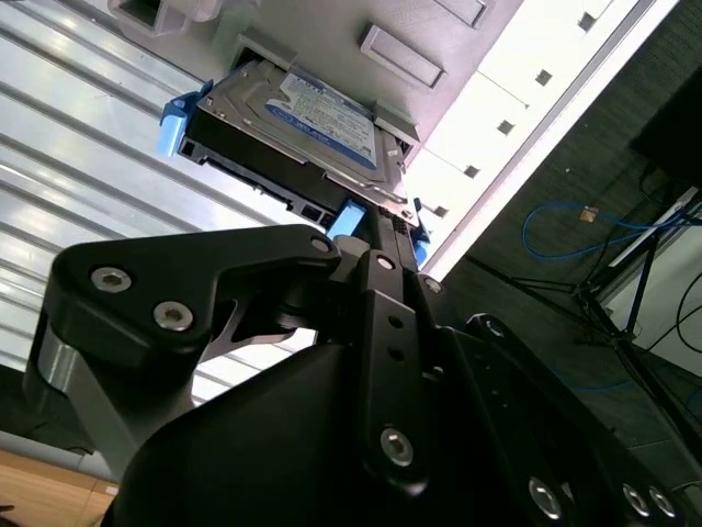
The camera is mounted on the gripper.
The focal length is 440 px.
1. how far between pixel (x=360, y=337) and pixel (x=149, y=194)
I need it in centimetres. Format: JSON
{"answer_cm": 31.2}
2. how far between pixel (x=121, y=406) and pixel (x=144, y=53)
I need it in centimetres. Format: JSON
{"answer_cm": 29.4}
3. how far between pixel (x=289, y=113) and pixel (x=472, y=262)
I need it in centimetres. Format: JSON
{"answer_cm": 117.2}
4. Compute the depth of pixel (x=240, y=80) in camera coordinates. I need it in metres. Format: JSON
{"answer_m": 0.201}
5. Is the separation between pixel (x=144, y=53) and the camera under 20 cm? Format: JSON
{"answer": false}
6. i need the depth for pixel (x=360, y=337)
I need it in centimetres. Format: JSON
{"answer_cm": 8.9}
